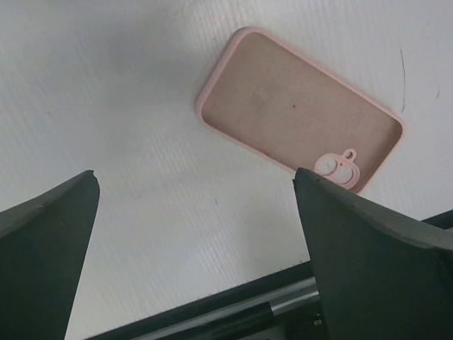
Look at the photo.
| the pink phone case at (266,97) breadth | 0.07 m |
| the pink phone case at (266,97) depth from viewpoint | 0.24 m |
